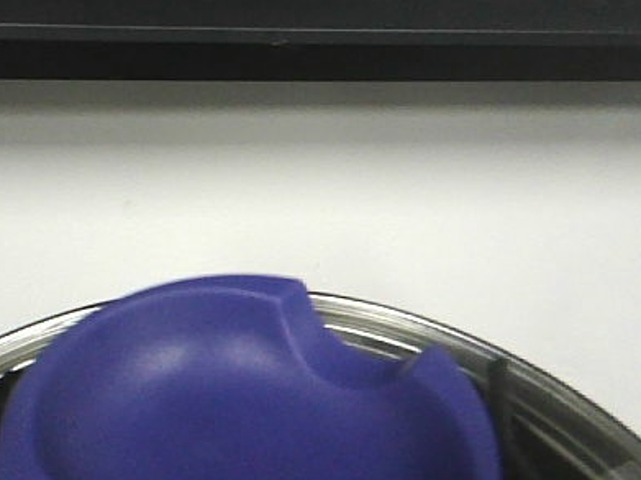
Query: Depth of the spot at pixel (92,479) from the viewer? Measure in millimeters. Roughly is fine. Answer in a sentence.
Result: I'd estimate 97 millimeters.
Query: The spot at pixel (156,241) to the spot at pixel (245,199), how far? Measure in millimeters. Roughly is fine. Tell me briefly.
Result: Estimated: 52 millimeters.
Query: What is the direct line distance between the spot at pixel (617,372) and the spot at pixel (92,479)? Measure in millimeters. Roughly is fine. Answer in a sentence.
Result: That's roughly 475 millimeters.
Query: I want to know how far the spot at pixel (428,23) is from the spot at pixel (84,400). Measure in millimeters. Roughly is fine. Tell me briefly.
Result: Straight line: 284 millimeters.
Query: Along the viewing direction, how far away is the spot at pixel (245,199)? Measure in millimeters. Roughly is fine. Tell me briefly.
Result: 423 millimeters or so.
Query: For my depth test, please say which of the spot at pixel (156,241) and the spot at pixel (617,372) is the farther object. Tell me briefly.
Result: The spot at pixel (617,372), I'd say.
